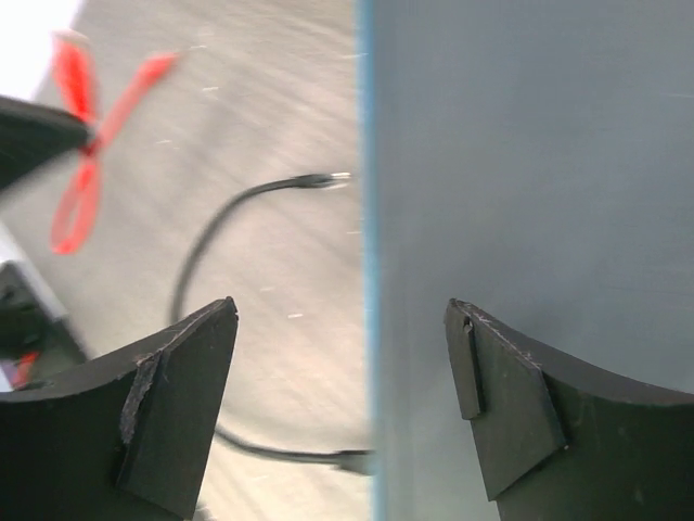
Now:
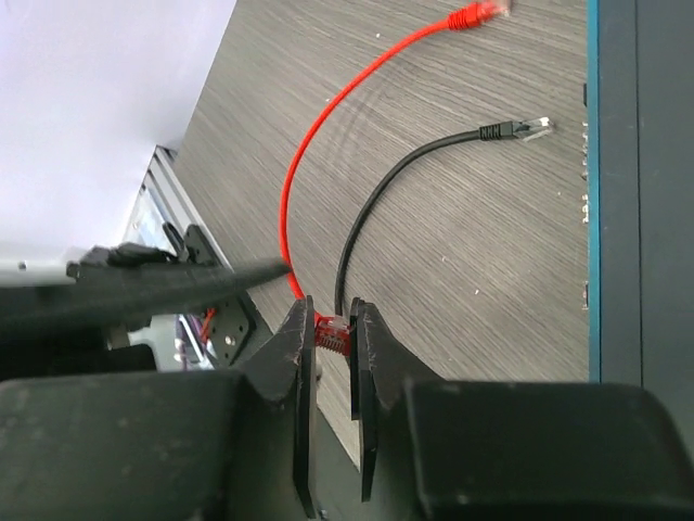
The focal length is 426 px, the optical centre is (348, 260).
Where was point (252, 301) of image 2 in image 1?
[83, 342]
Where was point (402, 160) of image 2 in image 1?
[230, 200]
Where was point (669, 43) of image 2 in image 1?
[410, 127]
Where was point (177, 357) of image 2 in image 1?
out of view
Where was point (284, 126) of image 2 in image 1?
[118, 163]
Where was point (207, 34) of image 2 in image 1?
[28, 59]
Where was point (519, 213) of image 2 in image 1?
[327, 247]
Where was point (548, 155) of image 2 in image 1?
[346, 201]
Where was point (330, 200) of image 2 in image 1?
[165, 237]
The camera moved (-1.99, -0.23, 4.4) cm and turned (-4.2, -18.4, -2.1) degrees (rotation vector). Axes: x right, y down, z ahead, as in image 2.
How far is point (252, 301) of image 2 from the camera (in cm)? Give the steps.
Same point in image 1: (83, 342)
Lens distortion: small
Without the rotation = (83, 342) rotated by (4.2, 18.4, 2.1) degrees = (246, 295)
Disparity in x = 246 - 252 = -6 px, too small to triangulate
Estimated depth ~ 45.8 cm
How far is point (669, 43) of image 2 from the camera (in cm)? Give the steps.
Same point in image 1: (410, 127)
Lens distortion: small
Without the rotation = (410, 127) rotated by (4.2, 18.4, 2.1) degrees = (573, 80)
Disparity in x = 573 - 669 = -96 px
Pixels from centre = 573 - 348 = 225 px
Depth = (focal length * move right - pixels from centre * move ahead) / disparity = (426 * (-1.99) - 225 * 4.4) / (-96) = (-847.74 - 990) / (-96) = -1837.74 / (-96) = 19.1 cm
